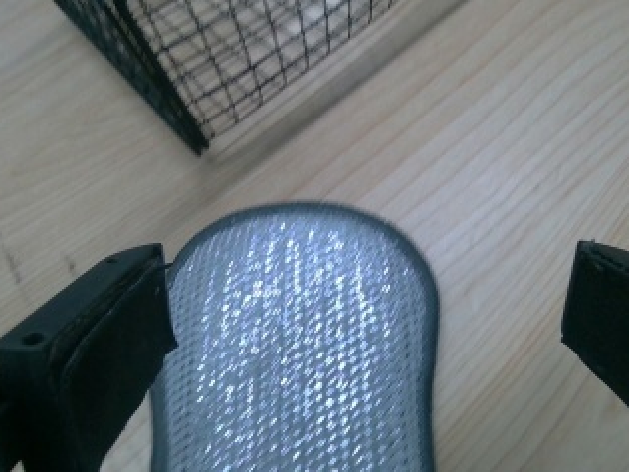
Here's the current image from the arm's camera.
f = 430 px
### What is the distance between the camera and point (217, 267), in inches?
6.4 in.

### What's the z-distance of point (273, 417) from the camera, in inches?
5.5 in.

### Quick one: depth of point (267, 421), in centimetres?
13.9 cm.

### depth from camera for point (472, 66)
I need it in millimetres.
199 mm.

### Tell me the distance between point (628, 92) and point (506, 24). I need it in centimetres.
6.3 cm.

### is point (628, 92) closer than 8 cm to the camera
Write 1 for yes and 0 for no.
0

